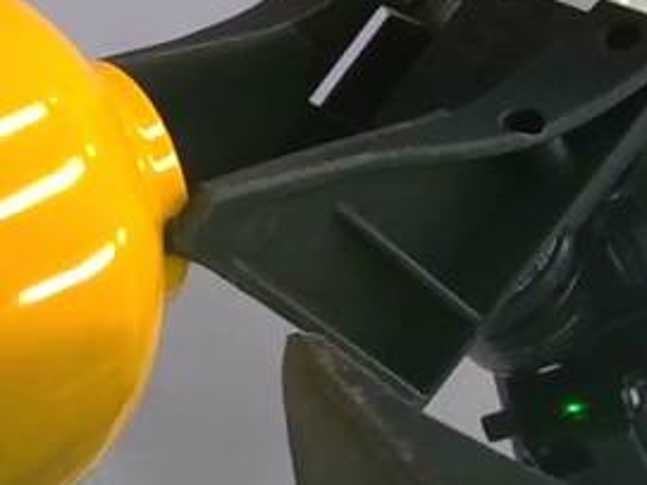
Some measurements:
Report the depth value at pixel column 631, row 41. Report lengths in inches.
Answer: Approximately 8.8in.
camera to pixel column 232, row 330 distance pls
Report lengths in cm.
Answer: Approximately 77.0cm.
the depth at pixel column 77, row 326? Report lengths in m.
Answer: Approximately 0.130m.
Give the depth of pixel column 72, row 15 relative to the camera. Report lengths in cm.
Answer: Approximately 67.5cm.
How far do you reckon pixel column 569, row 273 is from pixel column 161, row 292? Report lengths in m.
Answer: Approximately 0.172m.
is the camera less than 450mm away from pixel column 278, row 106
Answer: Yes.
